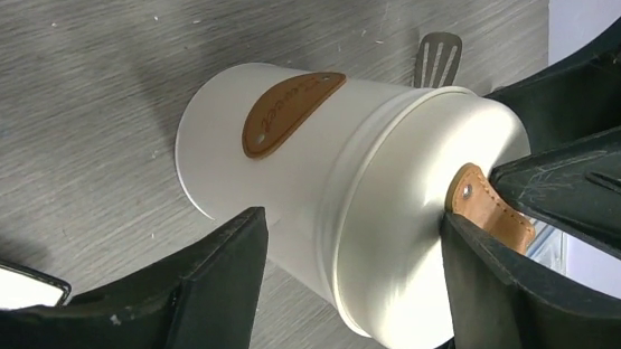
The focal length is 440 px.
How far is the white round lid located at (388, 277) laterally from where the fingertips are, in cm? right: 1.2
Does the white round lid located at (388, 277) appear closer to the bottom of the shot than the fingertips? yes
